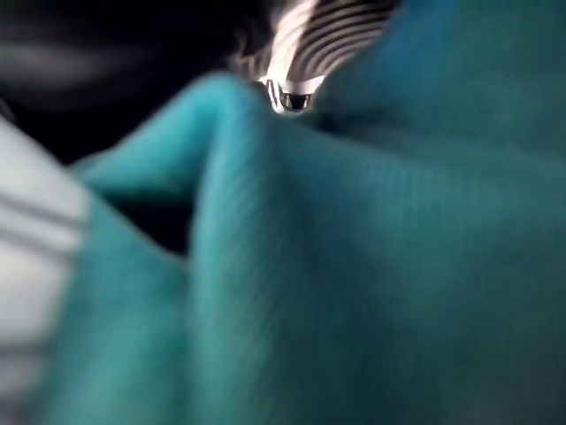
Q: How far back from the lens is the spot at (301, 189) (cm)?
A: 6.8 centimetres.
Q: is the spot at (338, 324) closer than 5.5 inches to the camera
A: Yes.
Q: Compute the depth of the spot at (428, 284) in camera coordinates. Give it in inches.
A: 2.5 inches.
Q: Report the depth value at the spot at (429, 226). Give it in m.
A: 0.068 metres.
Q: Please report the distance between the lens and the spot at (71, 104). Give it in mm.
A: 121 millimetres.
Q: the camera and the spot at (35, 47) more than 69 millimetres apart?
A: Yes.
